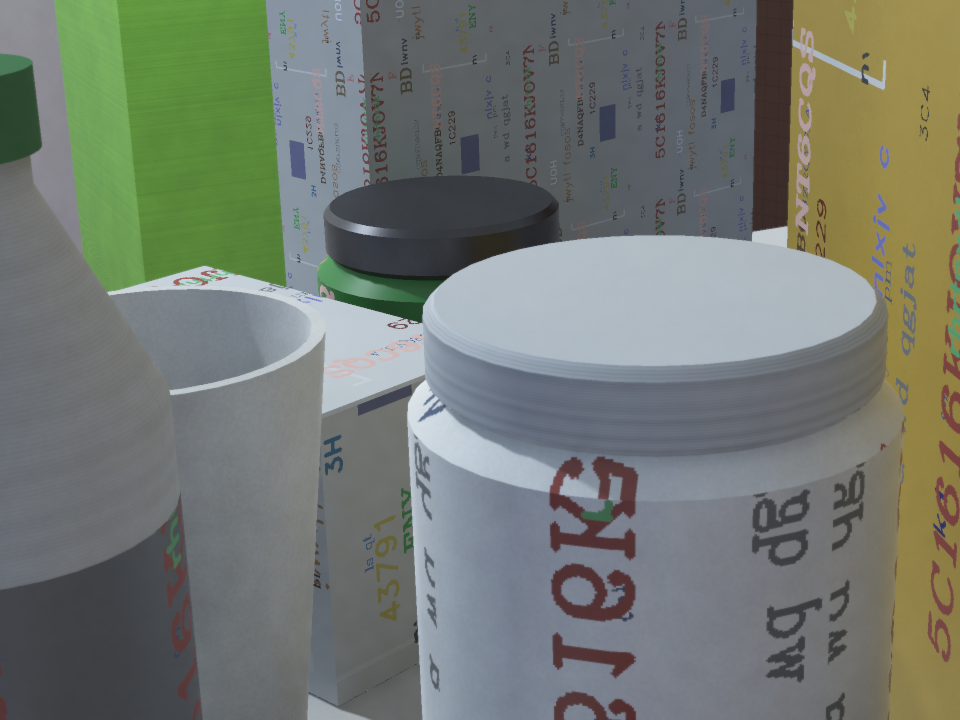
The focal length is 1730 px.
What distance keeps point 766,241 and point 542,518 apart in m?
0.582

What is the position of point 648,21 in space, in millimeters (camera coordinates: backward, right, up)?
(-650, 63, 127)

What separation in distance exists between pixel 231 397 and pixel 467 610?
0.273ft

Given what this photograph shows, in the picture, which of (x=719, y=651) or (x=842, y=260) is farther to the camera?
(x=842, y=260)

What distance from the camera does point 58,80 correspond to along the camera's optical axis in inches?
128.62

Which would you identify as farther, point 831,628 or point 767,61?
point 767,61

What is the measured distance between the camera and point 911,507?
38.4 centimetres

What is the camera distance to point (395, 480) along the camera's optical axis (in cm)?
43.3

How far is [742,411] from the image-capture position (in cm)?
26.4

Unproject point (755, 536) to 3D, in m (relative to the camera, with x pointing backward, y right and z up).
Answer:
(-0.267, 0.043, -0.027)

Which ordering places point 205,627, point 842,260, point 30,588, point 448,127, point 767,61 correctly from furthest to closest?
point 767,61
point 448,127
point 842,260
point 205,627
point 30,588

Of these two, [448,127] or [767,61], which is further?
[767,61]

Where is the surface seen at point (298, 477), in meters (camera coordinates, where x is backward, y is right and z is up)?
(-0.370, -0.039, -0.025)

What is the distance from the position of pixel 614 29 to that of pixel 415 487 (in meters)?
0.375

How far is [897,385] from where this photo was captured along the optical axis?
38.6cm

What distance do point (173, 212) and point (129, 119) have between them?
0.118 meters

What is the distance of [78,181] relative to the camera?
2.241 meters

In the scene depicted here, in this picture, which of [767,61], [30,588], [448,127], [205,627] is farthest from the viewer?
[767,61]

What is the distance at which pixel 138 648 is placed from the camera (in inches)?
10.91

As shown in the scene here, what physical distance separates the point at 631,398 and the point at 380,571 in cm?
18.6

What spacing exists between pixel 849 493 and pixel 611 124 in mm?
390

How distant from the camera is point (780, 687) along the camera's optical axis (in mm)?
278

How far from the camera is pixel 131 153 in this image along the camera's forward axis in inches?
75.94
